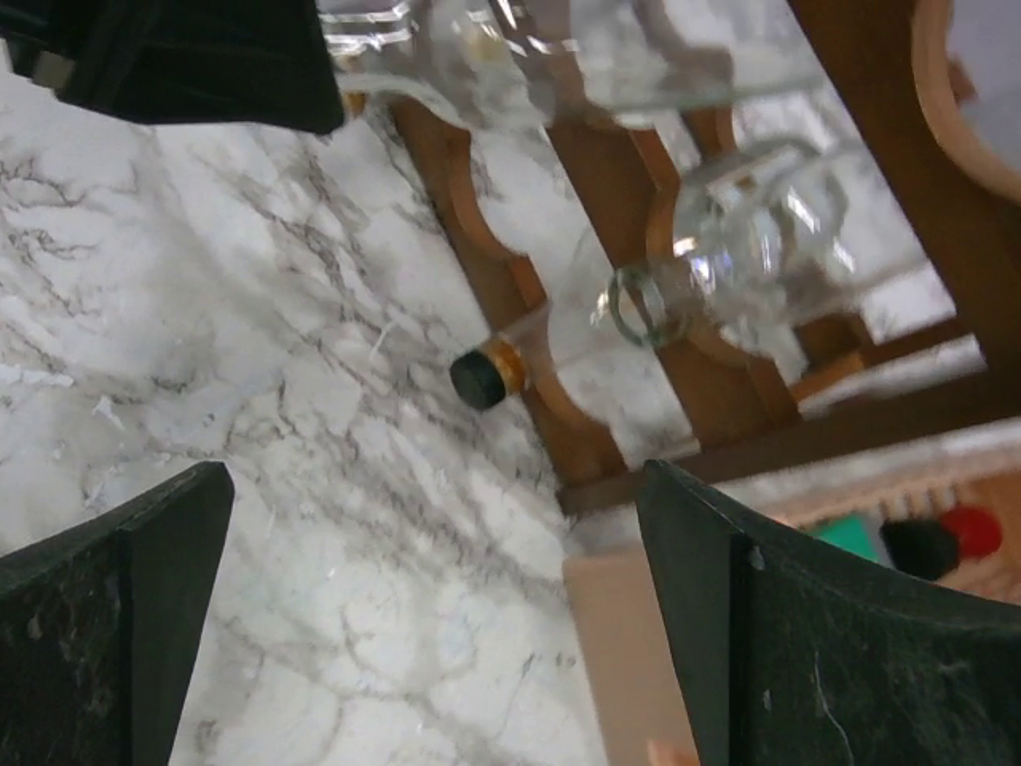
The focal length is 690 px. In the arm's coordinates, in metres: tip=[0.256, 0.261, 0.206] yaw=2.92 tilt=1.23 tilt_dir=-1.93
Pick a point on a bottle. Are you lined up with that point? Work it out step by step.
Bottle: pixel (758, 270)
Where the gripper would land if lowered straight down: (306, 556)
Error right in the picture ≈ 0.131 m
Error up in the picture ≈ 0.089 m
Picture right, in the arm's axes = (cos(yaw), sin(yaw)) = (cos(2.92), sin(2.92)) = (-0.976, 0.220)
Picture up, in the arm's axes = (-sin(yaw), cos(yaw)) = (-0.220, -0.976)
Move = error right * picture right + error up * picture up = 0.131 * (-0.976, 0.220) + 0.089 * (-0.220, -0.976) = (-0.147, -0.058) m
New position = tip + move = (0.256, 0.261) + (-0.147, -0.058) = (0.109, 0.203) m
Length of the move = sqrt((-0.147)^2 + (-0.058)^2) = 0.158 m
Lined up (within 0.02 m)? 0.158 >= 0.02, so no
